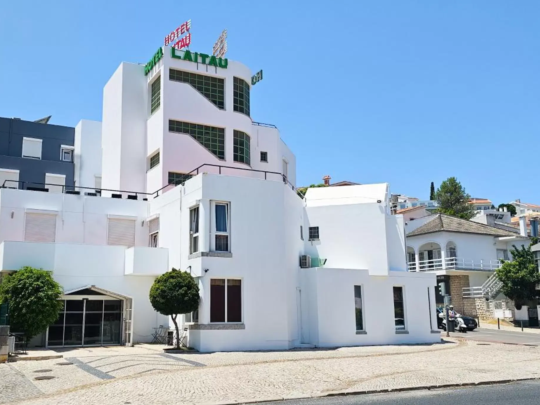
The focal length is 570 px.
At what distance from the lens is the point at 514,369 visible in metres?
17.2

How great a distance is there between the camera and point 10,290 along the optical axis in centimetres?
2100

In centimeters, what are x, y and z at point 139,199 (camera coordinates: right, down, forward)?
(-703, -16, 3043)

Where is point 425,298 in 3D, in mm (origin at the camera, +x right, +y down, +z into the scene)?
(7447, 4629, 28307)

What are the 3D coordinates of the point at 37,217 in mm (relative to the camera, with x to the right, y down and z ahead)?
(-11099, 716, 26648)

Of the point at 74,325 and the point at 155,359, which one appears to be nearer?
the point at 155,359

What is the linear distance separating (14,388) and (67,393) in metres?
1.60

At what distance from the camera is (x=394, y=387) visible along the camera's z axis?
1350 centimetres

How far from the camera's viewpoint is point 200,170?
31.8m

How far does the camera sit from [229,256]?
22823mm

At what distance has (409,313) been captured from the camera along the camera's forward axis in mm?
27616

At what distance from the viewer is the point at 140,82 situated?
33824 millimetres

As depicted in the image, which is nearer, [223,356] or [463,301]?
[223,356]

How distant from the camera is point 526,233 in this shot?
182ft

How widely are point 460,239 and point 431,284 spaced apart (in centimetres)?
2451

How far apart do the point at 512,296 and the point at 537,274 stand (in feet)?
7.85

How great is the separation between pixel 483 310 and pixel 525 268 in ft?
19.6

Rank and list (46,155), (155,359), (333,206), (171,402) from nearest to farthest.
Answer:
1. (171,402)
2. (155,359)
3. (333,206)
4. (46,155)

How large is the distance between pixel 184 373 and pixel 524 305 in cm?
3549

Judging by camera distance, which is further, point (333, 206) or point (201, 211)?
point (333, 206)

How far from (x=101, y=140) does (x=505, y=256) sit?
123 ft

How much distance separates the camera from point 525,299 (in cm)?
4347

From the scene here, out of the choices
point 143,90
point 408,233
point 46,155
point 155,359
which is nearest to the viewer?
point 155,359
